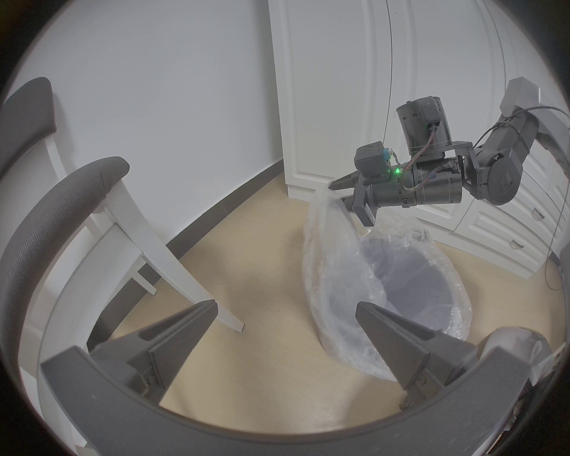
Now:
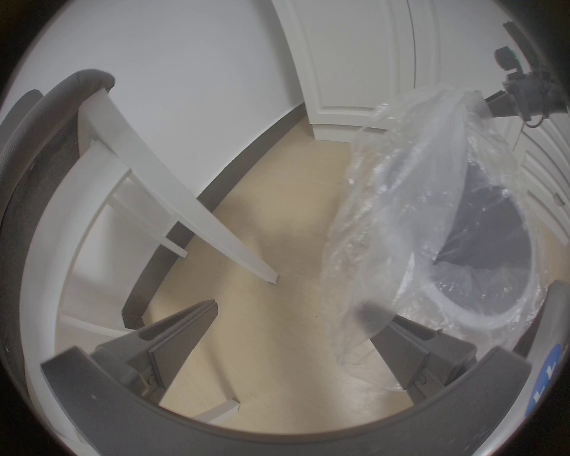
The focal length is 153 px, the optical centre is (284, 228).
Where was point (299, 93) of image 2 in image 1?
[280, 151]
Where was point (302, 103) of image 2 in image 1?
[281, 160]
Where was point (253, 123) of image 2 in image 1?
[236, 174]
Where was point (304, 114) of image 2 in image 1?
[282, 171]
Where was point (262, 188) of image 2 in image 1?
[235, 239]
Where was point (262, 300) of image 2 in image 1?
[228, 347]
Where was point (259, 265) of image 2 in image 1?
[228, 317]
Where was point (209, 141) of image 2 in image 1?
[193, 187]
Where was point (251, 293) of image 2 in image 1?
[218, 339]
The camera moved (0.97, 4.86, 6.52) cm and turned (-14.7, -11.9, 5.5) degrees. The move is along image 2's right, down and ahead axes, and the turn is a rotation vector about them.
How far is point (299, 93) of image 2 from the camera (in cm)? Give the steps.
Same point in image 1: (280, 151)
Lens distortion: too large to triangulate
Depth by eye ≈ 74.6 cm
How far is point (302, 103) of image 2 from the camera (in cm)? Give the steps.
Same point in image 1: (281, 160)
Lens distortion: too large to triangulate
Depth by eye ≈ 79.8 cm
